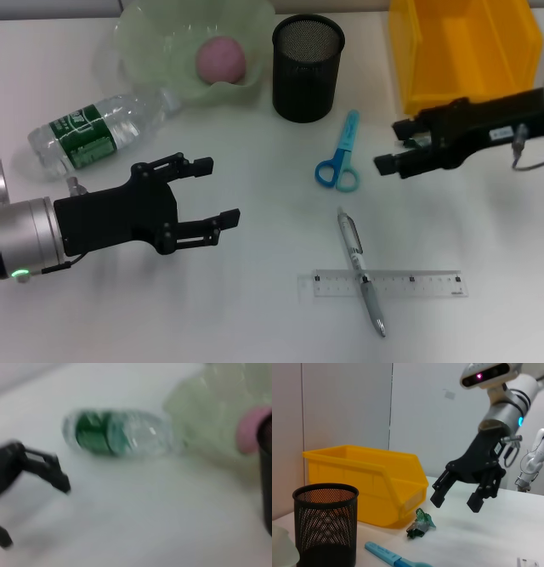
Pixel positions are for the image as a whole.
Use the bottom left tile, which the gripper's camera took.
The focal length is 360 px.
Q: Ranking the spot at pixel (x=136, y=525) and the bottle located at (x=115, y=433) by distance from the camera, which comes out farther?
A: The bottle located at (x=115, y=433)
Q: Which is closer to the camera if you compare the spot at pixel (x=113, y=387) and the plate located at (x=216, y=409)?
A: The plate located at (x=216, y=409)
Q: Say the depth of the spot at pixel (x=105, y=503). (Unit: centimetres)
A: 42.2 cm
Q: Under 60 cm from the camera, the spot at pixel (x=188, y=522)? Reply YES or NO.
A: YES
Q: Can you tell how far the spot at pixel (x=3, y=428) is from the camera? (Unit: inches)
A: 25.8 in
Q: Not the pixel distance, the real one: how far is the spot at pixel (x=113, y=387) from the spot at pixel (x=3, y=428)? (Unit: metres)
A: 0.215 m
